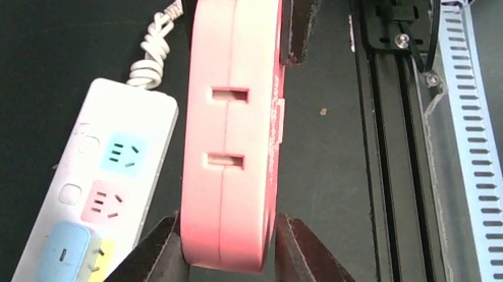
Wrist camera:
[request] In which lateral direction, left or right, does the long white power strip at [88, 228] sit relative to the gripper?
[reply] left
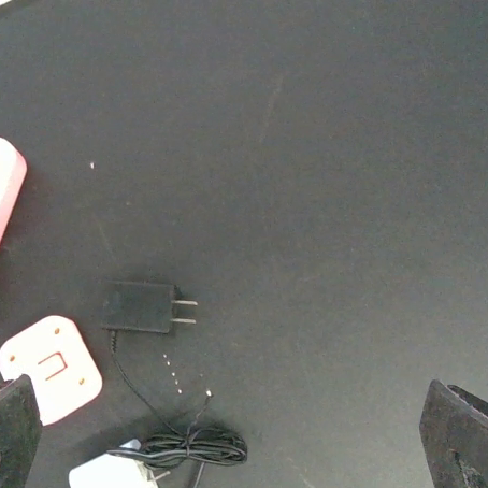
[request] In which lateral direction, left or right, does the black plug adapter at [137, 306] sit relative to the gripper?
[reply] left
